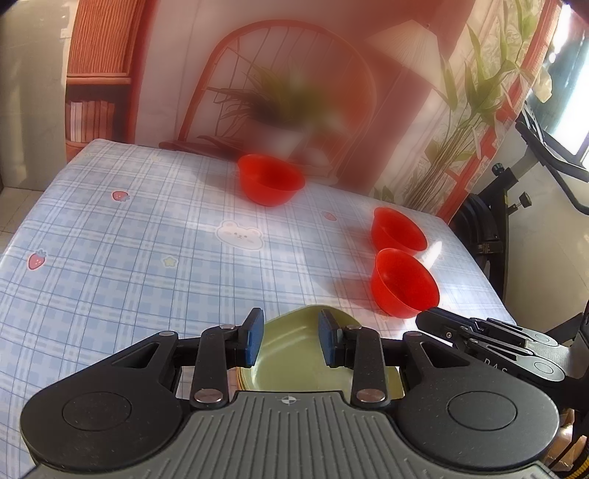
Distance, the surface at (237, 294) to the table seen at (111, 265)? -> about 15.3cm
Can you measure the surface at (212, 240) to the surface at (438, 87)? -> about 65.9cm
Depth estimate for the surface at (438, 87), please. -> about 54.0cm
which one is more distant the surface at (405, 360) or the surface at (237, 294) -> the surface at (237, 294)
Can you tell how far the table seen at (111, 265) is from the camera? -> about 26.5cm
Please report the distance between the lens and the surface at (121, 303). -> about 24.1cm
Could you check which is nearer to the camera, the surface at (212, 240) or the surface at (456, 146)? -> the surface at (212, 240)
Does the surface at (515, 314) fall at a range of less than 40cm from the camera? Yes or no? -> no
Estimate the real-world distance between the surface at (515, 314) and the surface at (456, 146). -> about 78.8cm
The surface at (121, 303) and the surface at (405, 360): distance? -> about 26.4cm
